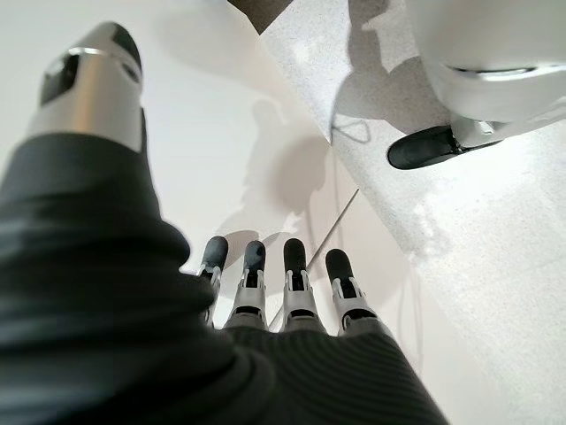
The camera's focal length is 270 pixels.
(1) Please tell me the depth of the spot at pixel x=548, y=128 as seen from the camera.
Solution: About 45.0 cm.
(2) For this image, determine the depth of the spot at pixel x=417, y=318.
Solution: Around 37.0 cm.
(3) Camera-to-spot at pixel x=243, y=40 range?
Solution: Maybe 42.0 cm.
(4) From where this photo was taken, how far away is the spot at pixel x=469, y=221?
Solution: 52.2 cm or so.
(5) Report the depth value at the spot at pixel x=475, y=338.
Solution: Estimated at 56.9 cm.
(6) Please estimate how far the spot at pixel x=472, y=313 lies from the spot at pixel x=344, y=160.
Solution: About 39.1 cm apart.
